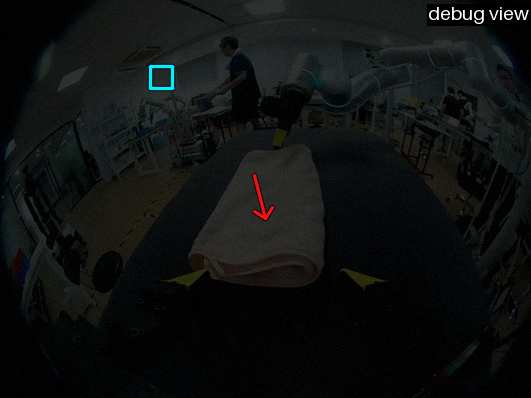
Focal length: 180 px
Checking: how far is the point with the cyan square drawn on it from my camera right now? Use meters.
2.81 meters.

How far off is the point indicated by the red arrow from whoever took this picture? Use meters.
0.24 meters.

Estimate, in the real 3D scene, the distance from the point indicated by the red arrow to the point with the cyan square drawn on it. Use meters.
4.90 meters.

